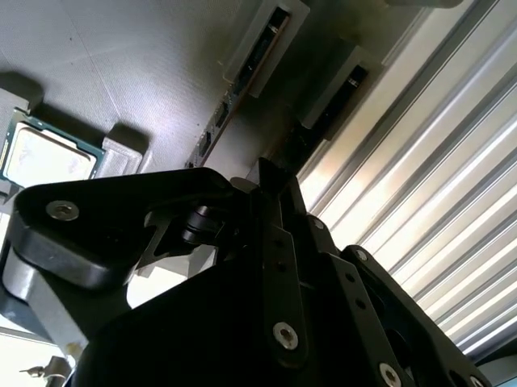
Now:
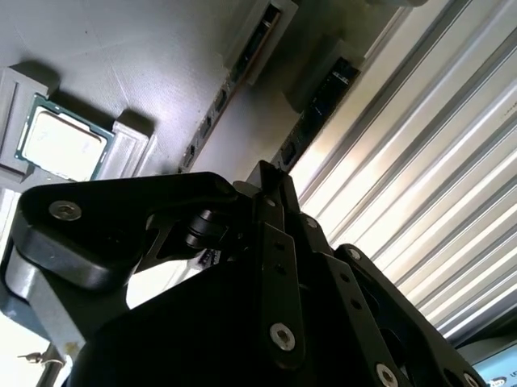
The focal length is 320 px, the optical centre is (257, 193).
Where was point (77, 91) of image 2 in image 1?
[62, 105]
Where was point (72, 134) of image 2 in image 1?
[57, 152]
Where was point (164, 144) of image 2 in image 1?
[160, 161]
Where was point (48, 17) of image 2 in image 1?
[28, 23]
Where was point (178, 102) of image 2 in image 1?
[174, 116]
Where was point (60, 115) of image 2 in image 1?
[43, 132]
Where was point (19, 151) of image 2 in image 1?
[1, 170]
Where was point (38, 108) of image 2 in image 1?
[18, 124]
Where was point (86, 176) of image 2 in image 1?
hidden
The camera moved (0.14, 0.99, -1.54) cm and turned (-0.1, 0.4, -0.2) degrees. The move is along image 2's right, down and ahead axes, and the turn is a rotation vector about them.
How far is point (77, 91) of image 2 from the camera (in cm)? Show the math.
Match in image 1: (62, 105)
Lens distortion: small
Corrected for the turn = (62, 105) rotated by (0.1, -0.4, 0.2) degrees = (59, 103)
Shift in x = 59 - 77 = -18 px
Pixels from centre = 59 - 257 = -198 px
Depth = (focal length * move right - pixels from centre * move ahead) / shift = (320 * 0.14 - (-198) * (-1.54)) / (-18) = (44.8 - 304.92) / (-18) = -260.12 / (-18) = 14.5 cm
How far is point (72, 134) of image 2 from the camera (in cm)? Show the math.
Match in image 1: (57, 152)
Lens distortion: small
Corrected for the turn = (57, 152) rotated by (0.1, -0.4, 0.2) degrees = (54, 151)
Shift in x = 54 - 72 = -18 px
Pixels from centre = 54 - 257 = -203 px
Depth = (focal length * move right - pixels from centre * move ahead) / shift = (320 * 0.14 - (-203) * (-1.54)) / (-18) = (44.8 - 312.62) / (-18) = -267.82 / (-18) = 14.9 cm
